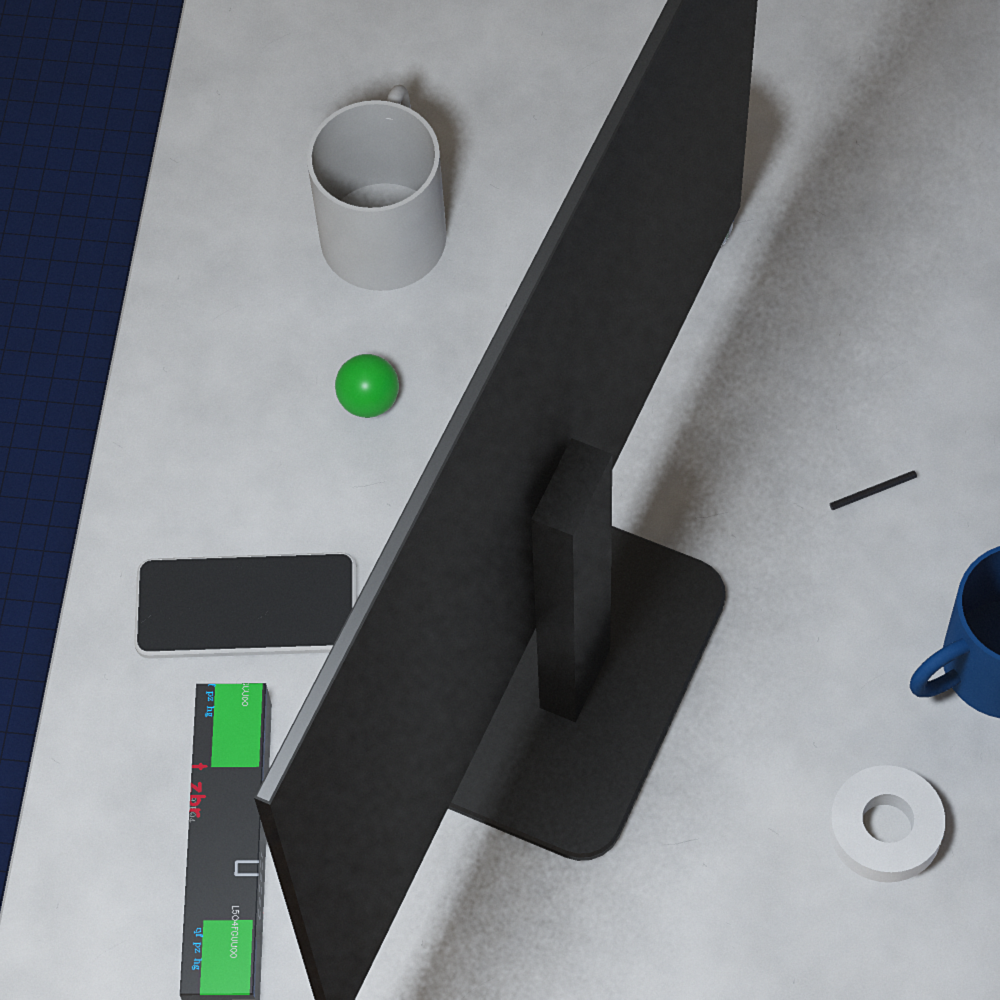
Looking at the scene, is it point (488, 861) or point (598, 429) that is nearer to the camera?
point (598, 429)

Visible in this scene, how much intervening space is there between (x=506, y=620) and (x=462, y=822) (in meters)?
0.220

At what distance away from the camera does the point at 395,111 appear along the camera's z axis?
75.36 inches

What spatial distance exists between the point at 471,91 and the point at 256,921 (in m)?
0.641

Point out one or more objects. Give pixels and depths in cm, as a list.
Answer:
- mug (374, 175): 198.8 cm
- phone (242, 604): 185.0 cm

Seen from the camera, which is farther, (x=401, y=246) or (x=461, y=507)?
(x=401, y=246)

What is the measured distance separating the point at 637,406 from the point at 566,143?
1.072ft

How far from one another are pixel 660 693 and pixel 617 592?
76 mm

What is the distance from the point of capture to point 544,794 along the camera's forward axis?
1.783 metres

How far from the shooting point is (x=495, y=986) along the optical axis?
1.738 m

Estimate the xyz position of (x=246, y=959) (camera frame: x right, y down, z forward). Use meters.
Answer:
(-0.152, 0.276, 1.712)

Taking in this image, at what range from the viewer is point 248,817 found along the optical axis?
69.02 inches

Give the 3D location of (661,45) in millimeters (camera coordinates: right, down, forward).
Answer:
(82, -231, 1447)

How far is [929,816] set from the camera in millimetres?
1759

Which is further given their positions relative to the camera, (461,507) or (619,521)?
(619,521)

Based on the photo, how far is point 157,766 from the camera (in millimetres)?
1810

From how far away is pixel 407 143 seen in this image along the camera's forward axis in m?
1.943

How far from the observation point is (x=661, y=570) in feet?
6.069
